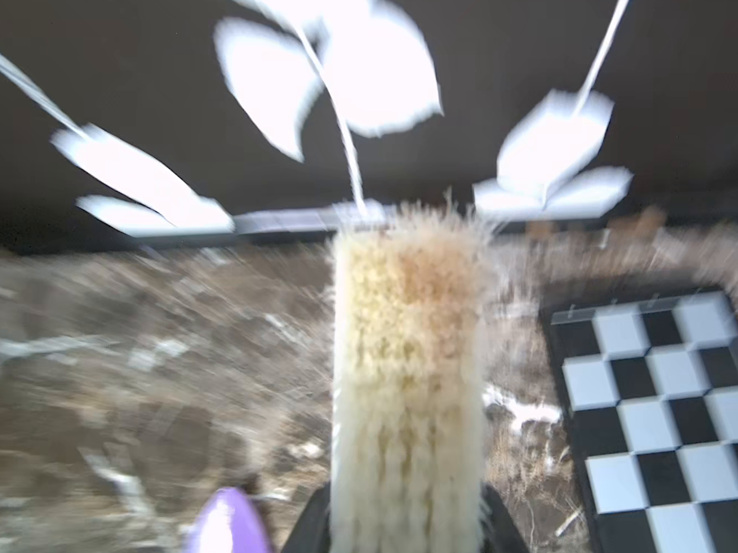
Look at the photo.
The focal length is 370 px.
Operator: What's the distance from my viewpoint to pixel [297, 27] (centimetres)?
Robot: 22.7
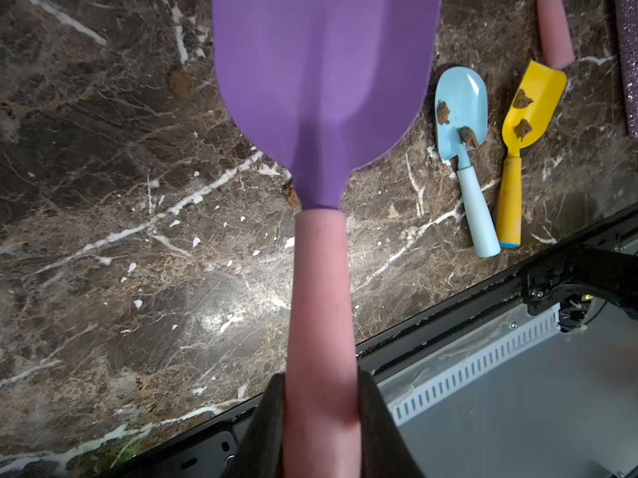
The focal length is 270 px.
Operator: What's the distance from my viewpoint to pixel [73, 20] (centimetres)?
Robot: 18.9
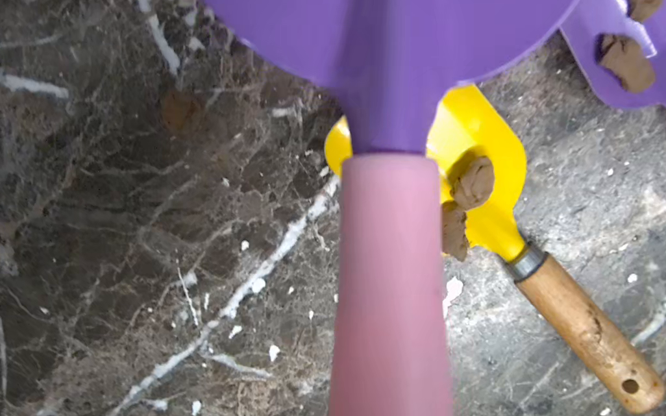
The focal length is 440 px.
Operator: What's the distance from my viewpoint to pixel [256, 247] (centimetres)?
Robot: 22.7
